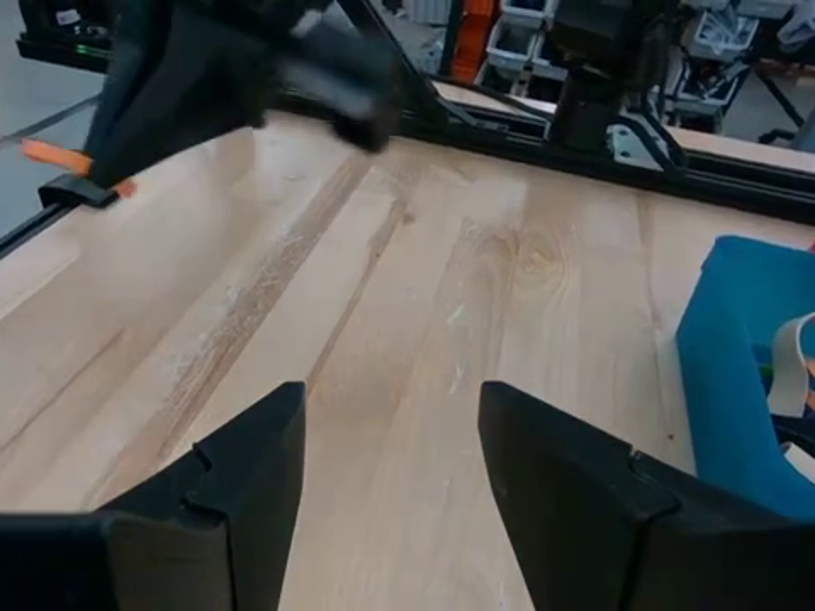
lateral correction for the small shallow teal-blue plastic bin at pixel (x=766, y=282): Right.
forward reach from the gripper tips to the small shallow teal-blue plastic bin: 22 cm.
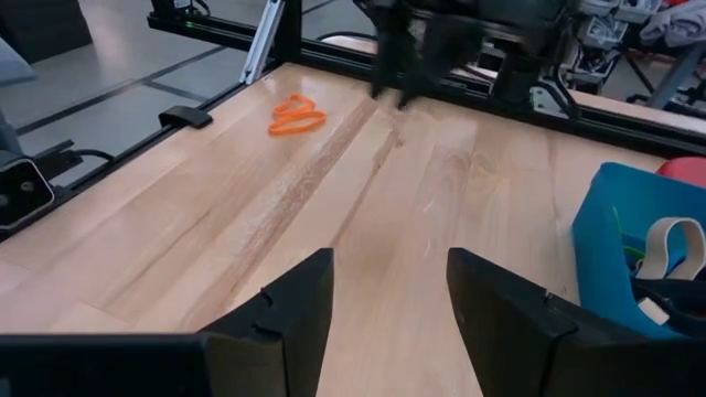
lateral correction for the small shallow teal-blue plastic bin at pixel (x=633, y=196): Right.
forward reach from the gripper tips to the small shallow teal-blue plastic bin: 22 cm.
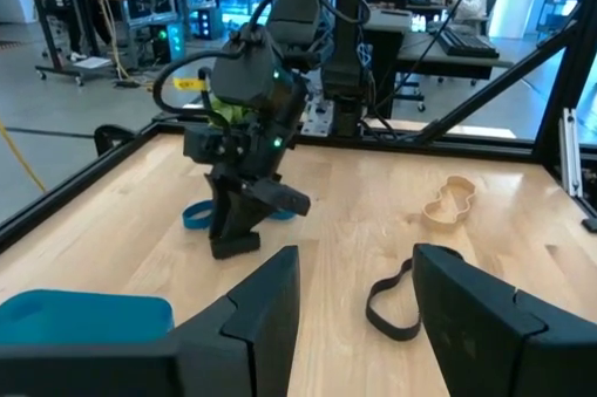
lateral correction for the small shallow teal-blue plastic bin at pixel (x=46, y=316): Left.
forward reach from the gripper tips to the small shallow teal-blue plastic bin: 14 cm.
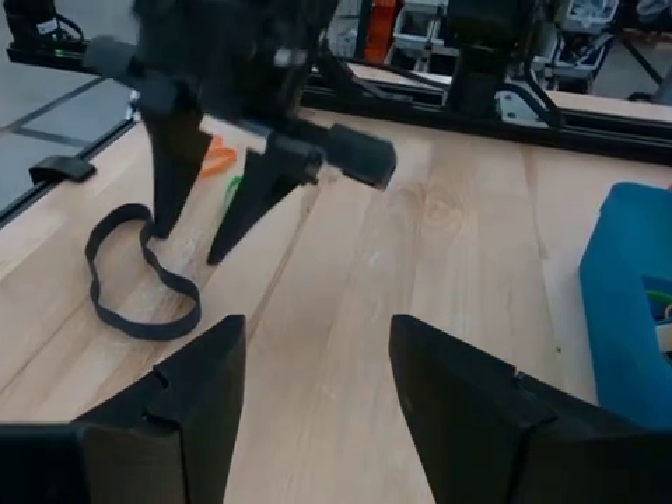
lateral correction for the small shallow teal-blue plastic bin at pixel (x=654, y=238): Right.
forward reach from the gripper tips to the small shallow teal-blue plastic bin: 22 cm.
